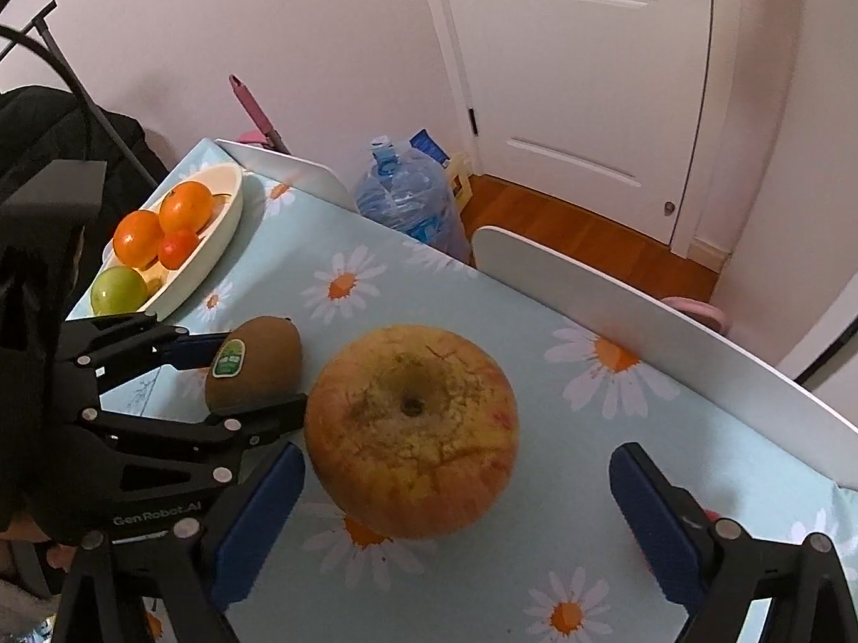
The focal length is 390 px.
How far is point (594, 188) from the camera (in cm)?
112.1
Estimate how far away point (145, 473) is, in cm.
9.0
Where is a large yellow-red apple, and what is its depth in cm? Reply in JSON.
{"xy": [413, 430], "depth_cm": 10.1}
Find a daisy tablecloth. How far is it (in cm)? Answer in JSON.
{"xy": [491, 314], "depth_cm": 18.2}
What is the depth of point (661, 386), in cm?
14.5
